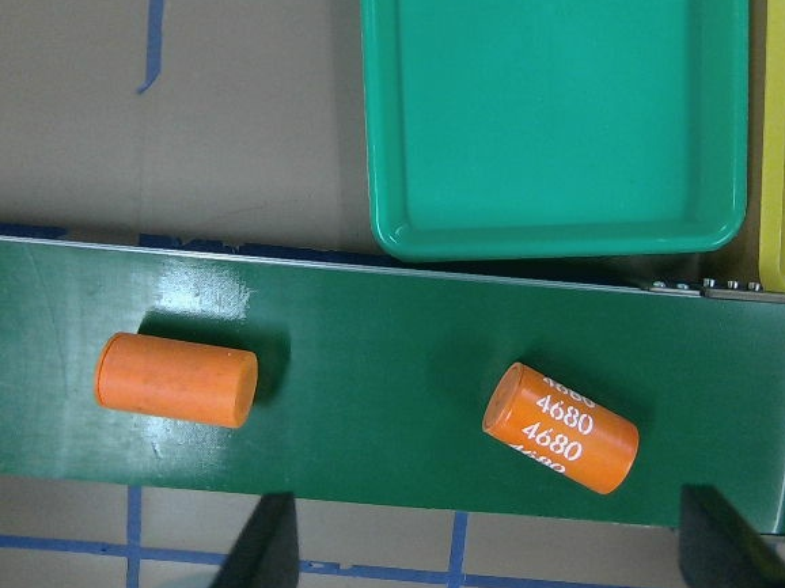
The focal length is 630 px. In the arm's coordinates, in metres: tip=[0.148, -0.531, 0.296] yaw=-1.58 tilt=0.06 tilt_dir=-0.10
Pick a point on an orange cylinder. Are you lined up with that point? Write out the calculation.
Orange cylinder: at (535, 414)
Where the gripper would land: (456, 349)
Gap right in the image ≈ 0.044 m
Gap up in the image ≈ -0.035 m
Image right, in the arm's axes = (cos(yaw), sin(yaw)) = (cos(-1.58), sin(-1.58)) = (-0.009, -1.000)
Image up, in the arm's axes = (-sin(yaw), cos(yaw)) = (1.000, -0.009)
Move = gap right · image right + gap up · image up = 0.044 · (-0.009, -1.000) + (-0.035) · (1.000, -0.009) = (-0.035, -0.044) m
New position = tip + move = (0.148, -0.531) + (-0.035, -0.044) = (0.113, -0.575) m
Distance to move = √((-0.035)² + (-0.044)²) = 0.056 m
Lined up (within 0.02 m)? 0.056 ≥ 0.02, so no
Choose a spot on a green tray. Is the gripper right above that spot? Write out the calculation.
Green tray: at (557, 95)
Where the gripper would land: (456, 349)
Gap right in the image ≈ 0.074 m
Gap up in the image ≈ 0.166 m
Image right, in the arm's axes = (cos(yaw), sin(yaw)) = (cos(-1.58), sin(-1.58)) = (-0.009, -1.000)
Image up, in the arm's axes = (-sin(yaw), cos(yaw)) = (1.000, -0.009)
Move = gap right · image right + gap up · image up = 0.074 · (-0.009, -1.000) + 0.166 · (1.000, -0.009) = (0.165, -0.075) m
New position = tip + move = (0.148, -0.531) + (0.165, -0.075) = (0.313, -0.606) m
Distance to move = √(0.165² + (-0.075)²) = 0.181 m
Lined up (within 0.02 m)? 0.181 ≥ 0.02, so no
